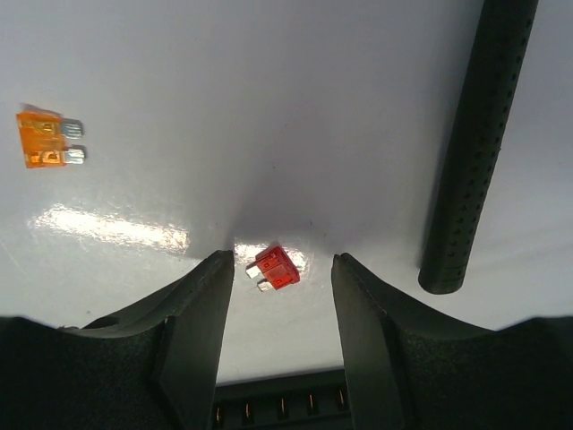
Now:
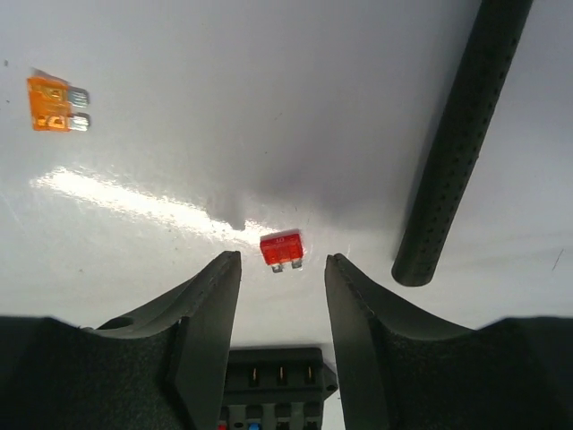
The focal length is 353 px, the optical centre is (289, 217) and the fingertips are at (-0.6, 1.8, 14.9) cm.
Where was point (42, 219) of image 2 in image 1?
[43, 261]
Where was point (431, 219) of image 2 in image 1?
[457, 220]
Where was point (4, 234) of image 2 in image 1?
[4, 281]
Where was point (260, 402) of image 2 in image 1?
out of view
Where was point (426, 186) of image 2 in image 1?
[448, 186]
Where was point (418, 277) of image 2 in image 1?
[448, 283]
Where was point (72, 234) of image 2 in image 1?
[76, 274]
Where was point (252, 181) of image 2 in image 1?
[260, 198]
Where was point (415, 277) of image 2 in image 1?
[445, 283]
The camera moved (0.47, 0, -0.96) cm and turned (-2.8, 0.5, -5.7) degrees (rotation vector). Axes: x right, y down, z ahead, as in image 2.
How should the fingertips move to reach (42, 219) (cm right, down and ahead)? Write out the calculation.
In image 1: (43, 261)
Lens distortion: small
Corrected for the turn = (43, 261) rotated by (2.8, -0.5, 5.7) degrees = (37, 219)
Parallax in x = 37 - 42 = -5 px, too small to triangulate
Estimated depth ~ 15.4 cm
Right of the camera = (x - centre x) * depth / focal length = (42 - 289) * 15.4 / 353 = -10.8 cm
Down from the camera = (y - centre y) * depth / focal length = (219 - 217) * 15.4 / 353 = 0.1 cm
Offset = (right, down, depth) - fingertips = (-10.8, 0.1, 15.4) - (-0.6, 1.8, 14.9) = (-10.2, -1.7, 0.5) cm
Is that point where the fingertips would close? no
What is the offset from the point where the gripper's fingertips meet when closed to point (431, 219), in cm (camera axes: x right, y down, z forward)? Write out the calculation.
In image 1: (457, 220)
Lens distortion: small
Corrected for the turn = (457, 220) rotated by (2.8, -0.5, 5.7) degrees = (453, 219)
Parallax in x = 453 - 431 = 22 px
Pixels from centre = 453 - 289 = 164 px
Depth = (focal length * move right - pixels from centre * move ahead) / parallax = (353 * 0.47 - 164 * (-0.96)) / 22 = (165.91 - (-157.44)) / 22 = 323.35 / 22 = 14.7 cm
Right of the camera = (x - centre x) * depth / focal length = (431 - 289) * 14.7 / 353 = 5.9 cm
Down from the camera = (y - centre y) * depth / focal length = (219 - 217) * 14.7 / 353 = 0.1 cm
Offset = (right, down, depth) - fingertips = (5.9, 0.1, 14.7) - (-0.6, 1.8, 14.9) = (6.5, -1.7, -0.2) cm
Is that point where the fingertips would close? no
